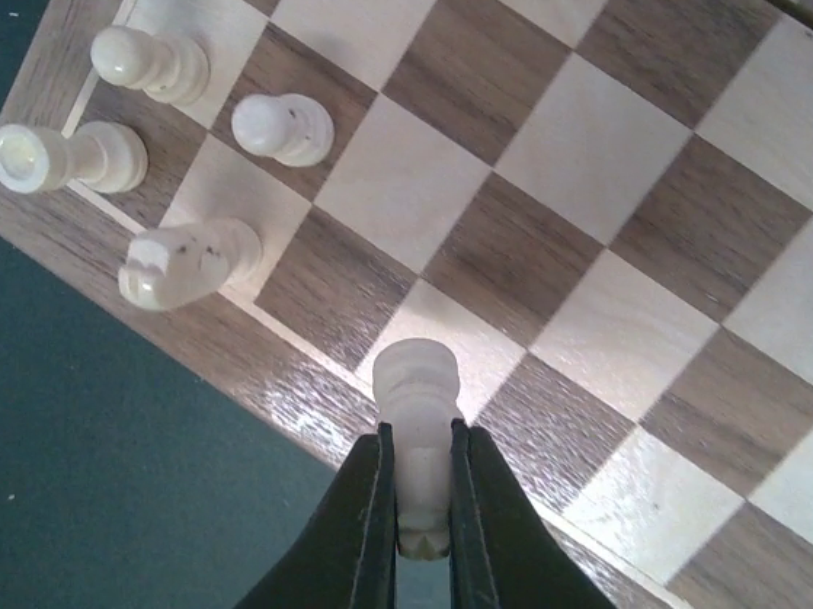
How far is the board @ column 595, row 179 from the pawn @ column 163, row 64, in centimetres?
9.5 centimetres
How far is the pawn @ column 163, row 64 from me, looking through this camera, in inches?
4.7 inches
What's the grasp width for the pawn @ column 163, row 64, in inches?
0.4 inches
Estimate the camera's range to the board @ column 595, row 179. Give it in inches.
4.9 inches
